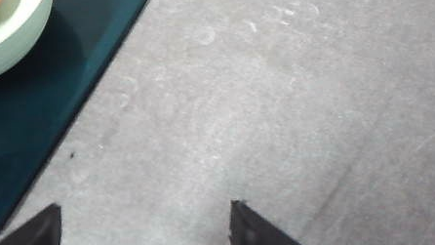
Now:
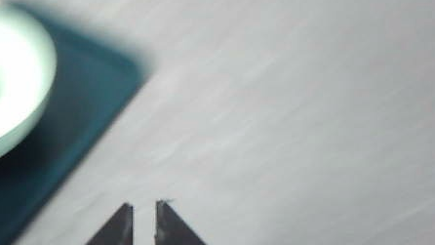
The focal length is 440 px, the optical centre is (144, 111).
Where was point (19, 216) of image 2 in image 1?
[60, 117]
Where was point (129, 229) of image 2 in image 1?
on the gripper
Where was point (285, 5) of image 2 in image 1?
out of view
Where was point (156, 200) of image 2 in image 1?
[210, 83]
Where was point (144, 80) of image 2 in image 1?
out of view
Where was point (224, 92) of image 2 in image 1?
out of view
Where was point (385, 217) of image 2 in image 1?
out of view
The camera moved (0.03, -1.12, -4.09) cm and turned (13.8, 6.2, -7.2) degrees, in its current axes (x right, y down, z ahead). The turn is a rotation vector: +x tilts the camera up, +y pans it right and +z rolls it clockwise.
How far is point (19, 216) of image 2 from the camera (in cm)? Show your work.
Match in image 1: (60, 117)
Lens distortion: small
With the camera's turn undone = (60, 117) rotated by (-13.8, -6.2, 7.2) degrees = (-1, 212)
Parallax in x = -1 - 19 = -20 px
Pixels from centre = -1 - 144 = -145 px
Depth = (focal length × move right - pixels from centre × move ahead) / parallax = (440 × 0.03 - (-145) × (-4.09)) / (-20) = (13.2 - 593.05) / (-20) = -579.85 / (-20) = 29.0 cm
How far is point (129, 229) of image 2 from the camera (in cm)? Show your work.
Match in image 1: it moves with the camera, so can't triangulate
Estimated depth ≈ 10.7 cm
